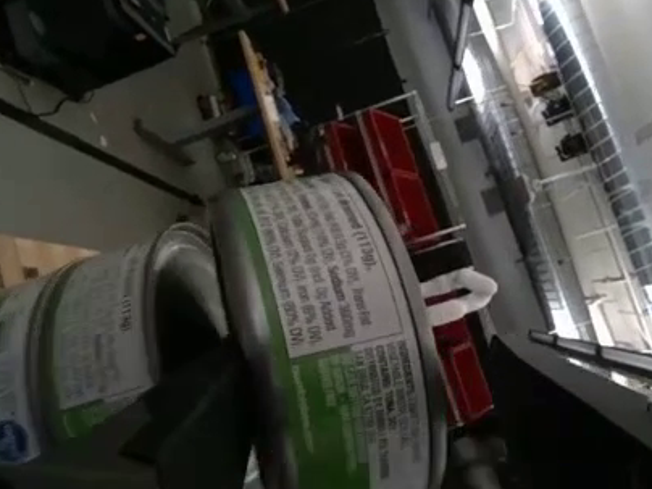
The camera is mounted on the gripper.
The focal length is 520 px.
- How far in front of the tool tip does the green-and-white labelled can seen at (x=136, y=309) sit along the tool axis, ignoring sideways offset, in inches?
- About 0.7 inches
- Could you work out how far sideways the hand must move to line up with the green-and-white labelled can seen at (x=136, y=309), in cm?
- Left: 5.6 centimetres
